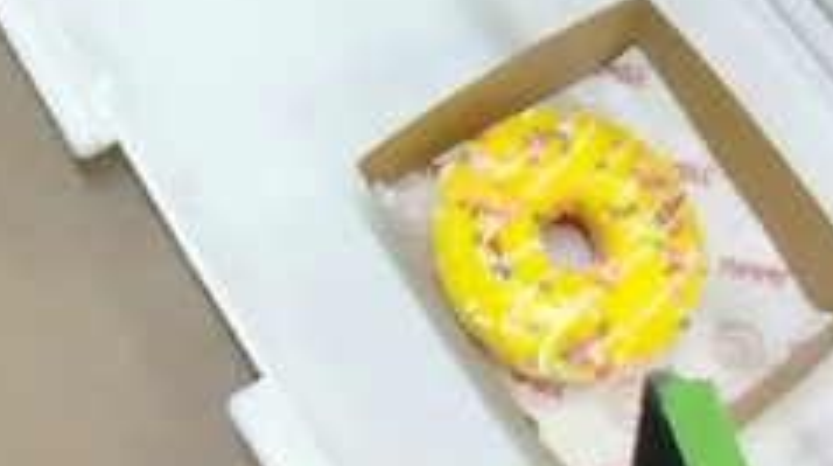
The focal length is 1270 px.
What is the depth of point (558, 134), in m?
0.416
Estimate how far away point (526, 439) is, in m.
0.404
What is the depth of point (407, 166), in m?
0.437
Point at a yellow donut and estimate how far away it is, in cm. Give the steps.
Position in the image: (544, 169)
Endpoints: (515, 115), (618, 365)
Apparent size = sqrt((618 - 515)**2 + (365 - 115)**2) = 270 px
Actual size ~ 9.1 cm
Distance = focal length * actual size / apparent size = 1270 * 9.1 / 270 = 42.8 cm
